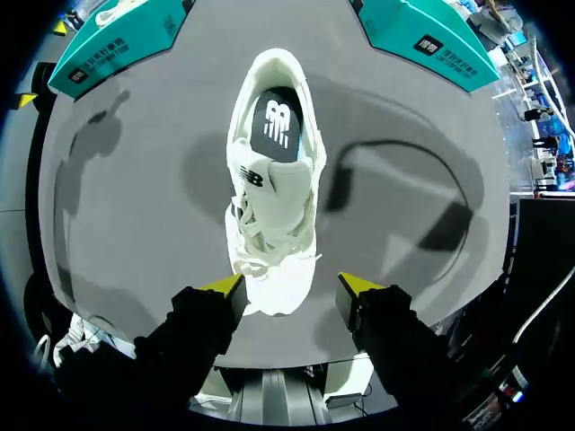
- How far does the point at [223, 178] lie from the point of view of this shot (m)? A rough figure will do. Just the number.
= 0.24
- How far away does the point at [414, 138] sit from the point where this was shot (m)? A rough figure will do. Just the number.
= 0.27
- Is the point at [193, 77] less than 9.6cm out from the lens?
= Nope.
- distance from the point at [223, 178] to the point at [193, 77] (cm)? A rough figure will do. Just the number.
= 19
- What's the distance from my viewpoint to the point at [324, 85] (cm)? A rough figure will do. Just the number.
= 25
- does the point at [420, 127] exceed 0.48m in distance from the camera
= Nope.
